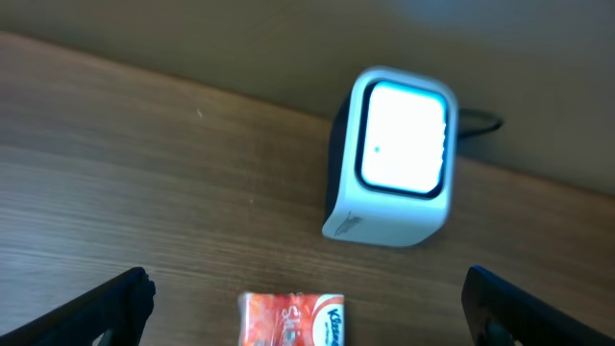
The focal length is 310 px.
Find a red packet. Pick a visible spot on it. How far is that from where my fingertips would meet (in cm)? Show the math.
Where the fingertips would meet: at (304, 284), depth ≈ 9.5 cm
Red packet: at (286, 320), depth ≈ 23.1 cm
Forward = object depth - fingertip depth = 23.1 - 9.5 = 13.6 cm
Right of the fingertips ≈ -1.5 cm
Down from the fingertips ≈ 7.5 cm
Straight-line distance = sqrt(forward^2 + right^2 + down^2) = sqrt(13.6^2 + (-1.5)^2 + 7.5^2) = 15.6 cm
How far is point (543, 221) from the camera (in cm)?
33.7
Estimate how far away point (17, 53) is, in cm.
27.2
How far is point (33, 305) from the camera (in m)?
0.20
